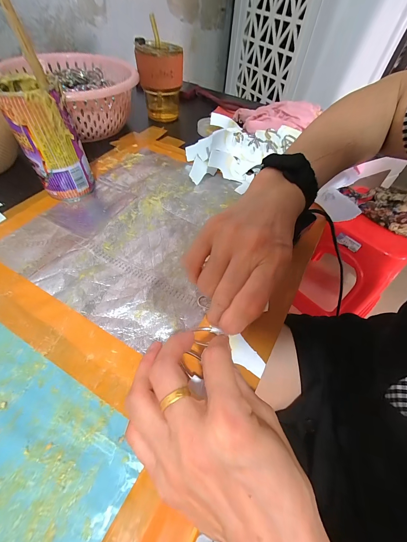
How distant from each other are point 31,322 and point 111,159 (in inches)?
11.26

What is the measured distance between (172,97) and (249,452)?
1.884 feet

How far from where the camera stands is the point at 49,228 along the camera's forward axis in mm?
285

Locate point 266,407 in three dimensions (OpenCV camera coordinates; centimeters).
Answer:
(4.3, 9.3, 16.1)

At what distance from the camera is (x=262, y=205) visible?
206 millimetres

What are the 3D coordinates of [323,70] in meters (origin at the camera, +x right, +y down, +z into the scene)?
(0.378, -0.633, 0.748)

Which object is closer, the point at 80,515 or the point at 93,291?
the point at 80,515

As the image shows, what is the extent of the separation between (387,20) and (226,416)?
1.052 m

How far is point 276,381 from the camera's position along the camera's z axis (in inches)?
13.18

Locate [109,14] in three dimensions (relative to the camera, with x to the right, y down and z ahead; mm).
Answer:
(-195, -532, 491)

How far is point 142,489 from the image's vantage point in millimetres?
150

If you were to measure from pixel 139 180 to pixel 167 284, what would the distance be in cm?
18.9

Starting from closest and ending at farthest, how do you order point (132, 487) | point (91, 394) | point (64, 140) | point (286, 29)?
1. point (132, 487)
2. point (91, 394)
3. point (64, 140)
4. point (286, 29)

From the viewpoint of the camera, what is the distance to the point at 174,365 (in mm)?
154

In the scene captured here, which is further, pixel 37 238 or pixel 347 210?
pixel 347 210

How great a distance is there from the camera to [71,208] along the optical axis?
0.314 m

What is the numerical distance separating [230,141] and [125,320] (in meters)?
0.313

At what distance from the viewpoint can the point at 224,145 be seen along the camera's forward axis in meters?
0.362

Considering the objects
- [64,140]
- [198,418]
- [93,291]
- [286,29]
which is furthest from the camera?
[286,29]

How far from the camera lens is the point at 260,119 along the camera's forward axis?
1.457ft

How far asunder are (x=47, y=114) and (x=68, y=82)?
28.2 centimetres

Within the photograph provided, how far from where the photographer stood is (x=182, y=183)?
356mm

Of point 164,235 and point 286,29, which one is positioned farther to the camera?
point 286,29
